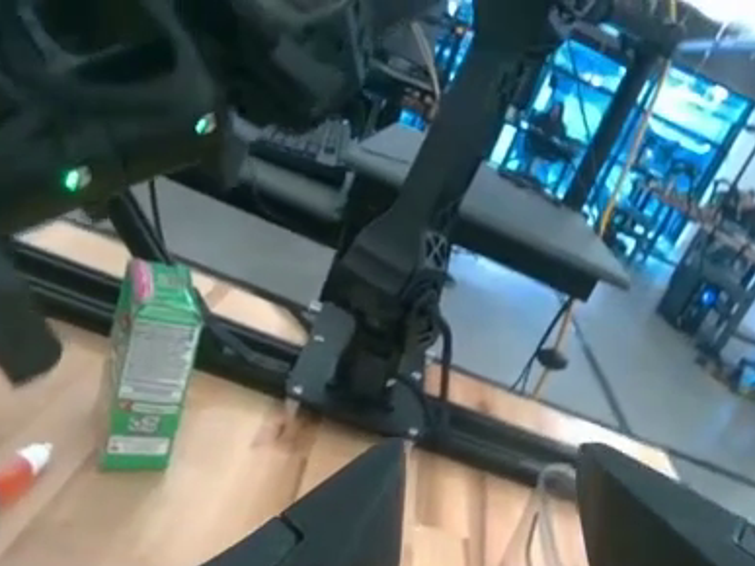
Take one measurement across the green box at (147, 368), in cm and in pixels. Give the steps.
Actual span ≈ 13.8 cm
Edge pixels: (125, 470), (171, 264)
Span in the image = sqrt((171 - 125)^2 + (470 - 264)^2) = 211 px
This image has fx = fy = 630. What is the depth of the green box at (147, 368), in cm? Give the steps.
Distance = focal length * actual span / span in the image = 630 * 13.8 / 211 = 41.2 cm
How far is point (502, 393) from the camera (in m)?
0.76
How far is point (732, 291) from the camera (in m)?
4.67
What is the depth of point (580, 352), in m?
3.76
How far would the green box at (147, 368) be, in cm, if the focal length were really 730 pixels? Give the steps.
Distance = focal length * actual span / span in the image = 730 * 13.8 / 211 = 47.7 cm
